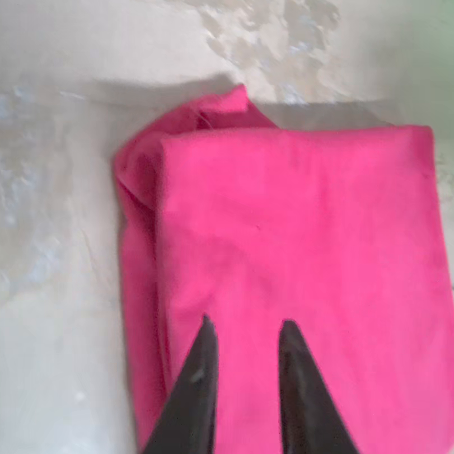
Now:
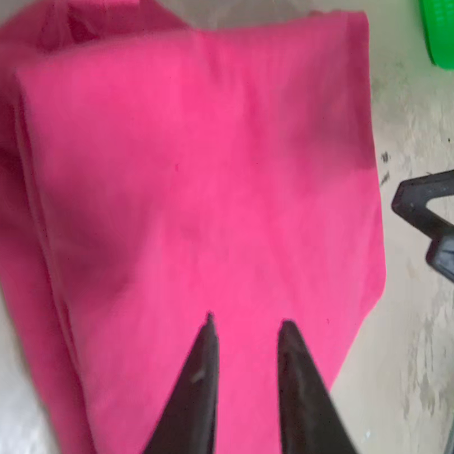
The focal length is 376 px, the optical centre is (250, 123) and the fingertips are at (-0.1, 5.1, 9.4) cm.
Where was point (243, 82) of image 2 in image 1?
[317, 171]
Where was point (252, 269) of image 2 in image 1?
[318, 336]
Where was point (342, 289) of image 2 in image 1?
[412, 391]
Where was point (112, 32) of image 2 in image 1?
[223, 126]
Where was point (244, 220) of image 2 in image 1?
[313, 288]
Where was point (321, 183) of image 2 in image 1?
[388, 274]
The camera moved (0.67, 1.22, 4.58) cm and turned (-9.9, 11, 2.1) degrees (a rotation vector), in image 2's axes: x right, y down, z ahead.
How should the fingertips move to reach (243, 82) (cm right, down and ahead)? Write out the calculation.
In image 1: (317, 171)
Lens distortion: small, but non-square pixels can throw off triangulation
Depth ≈ 16.7 cm
Right of the camera = (x - centre x) * depth / focal length = (243 - 250) * 16.7 / 376 = -0.3 cm
Down from the camera = (y - centre y) * depth / focal length = (82 - 123) * 16.7 / 376 = -1.8 cm
Offset = (right, down, depth) - fingertips = (-0.3, -1.8, 16.7) - (-0.1, 5.1, 9.4) = (-0.2, -6.9, 7.3) cm
Between the fingers? no
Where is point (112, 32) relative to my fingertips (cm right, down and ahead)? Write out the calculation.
In image 1: (223, 126)
Lens distortion: small, but non-square pixels can throw off triangulation
Depth ≈ 14.6 cm
Right of the camera ≈ -5.4 cm
Down from the camera ≈ -3.3 cm
Offset = (right, down, depth) - fingertips = (-5.4, -3.3, 14.6) - (-0.1, 5.1, 9.4) = (-5.3, -8.4, 5.2) cm
Between the fingers? no
